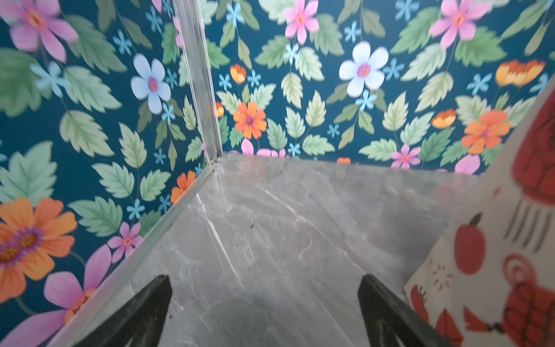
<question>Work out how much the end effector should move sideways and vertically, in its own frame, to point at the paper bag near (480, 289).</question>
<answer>13.7 cm right, then 2.8 cm down</answer>
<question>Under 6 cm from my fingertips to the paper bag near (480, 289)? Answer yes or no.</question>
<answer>no</answer>
